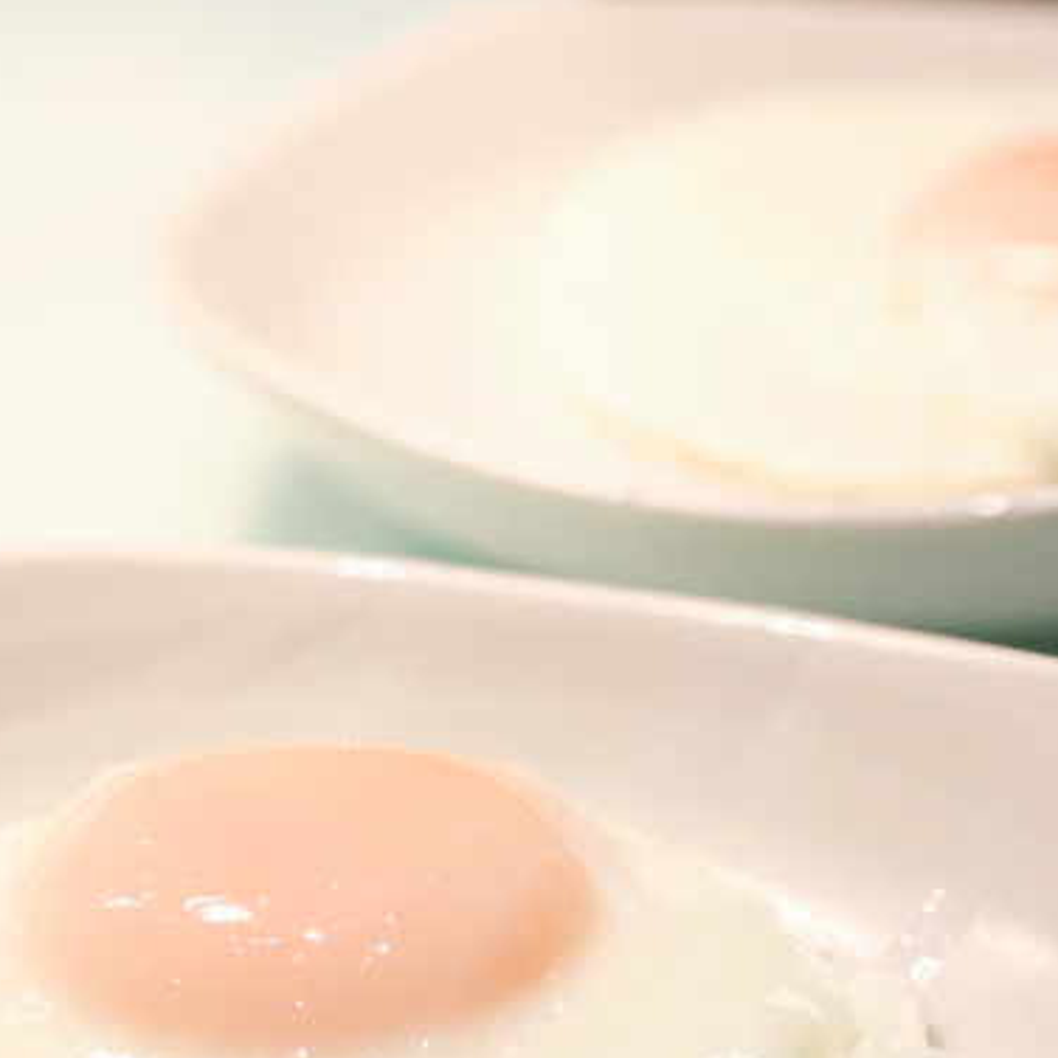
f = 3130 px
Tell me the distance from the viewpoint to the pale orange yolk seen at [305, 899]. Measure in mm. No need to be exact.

Its depth is about 237 mm.

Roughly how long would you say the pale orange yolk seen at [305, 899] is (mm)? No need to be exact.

43 mm.

